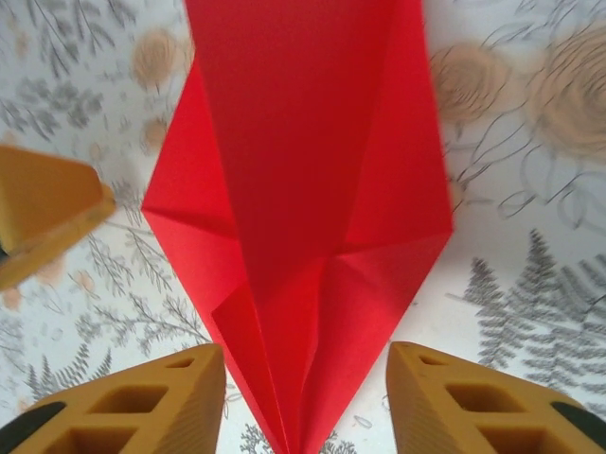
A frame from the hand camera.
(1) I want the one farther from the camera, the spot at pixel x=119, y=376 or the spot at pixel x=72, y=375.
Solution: The spot at pixel x=72, y=375.
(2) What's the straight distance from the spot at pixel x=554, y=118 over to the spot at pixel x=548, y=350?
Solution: About 74 mm.
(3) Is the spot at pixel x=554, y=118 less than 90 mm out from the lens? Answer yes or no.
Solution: no
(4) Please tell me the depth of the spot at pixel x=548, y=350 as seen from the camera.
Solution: Around 119 mm.
